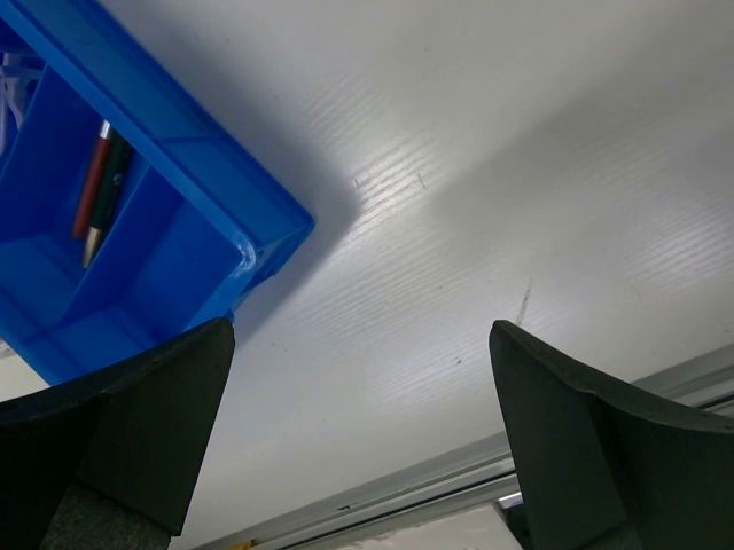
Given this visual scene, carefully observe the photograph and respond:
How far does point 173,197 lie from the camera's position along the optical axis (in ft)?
1.01

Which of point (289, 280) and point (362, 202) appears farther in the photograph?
point (289, 280)

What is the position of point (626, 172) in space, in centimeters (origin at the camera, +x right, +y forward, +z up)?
(13.4, 24.1, 5.4)

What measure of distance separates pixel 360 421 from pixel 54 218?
0.29 m

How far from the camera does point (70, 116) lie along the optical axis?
294mm

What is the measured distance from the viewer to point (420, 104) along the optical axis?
26.1cm

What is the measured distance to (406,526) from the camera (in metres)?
0.35

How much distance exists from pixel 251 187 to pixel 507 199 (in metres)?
0.15

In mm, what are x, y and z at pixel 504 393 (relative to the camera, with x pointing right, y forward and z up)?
(37, 131, -36)

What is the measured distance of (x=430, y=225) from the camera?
28.0 centimetres

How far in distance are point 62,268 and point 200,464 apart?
315 mm

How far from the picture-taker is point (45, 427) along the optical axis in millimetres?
70

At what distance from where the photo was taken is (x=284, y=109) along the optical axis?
28.5cm

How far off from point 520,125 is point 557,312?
0.371 ft

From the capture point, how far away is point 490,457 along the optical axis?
0.32m

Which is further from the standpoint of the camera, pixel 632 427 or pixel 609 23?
pixel 609 23

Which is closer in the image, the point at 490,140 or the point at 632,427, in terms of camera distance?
the point at 632,427
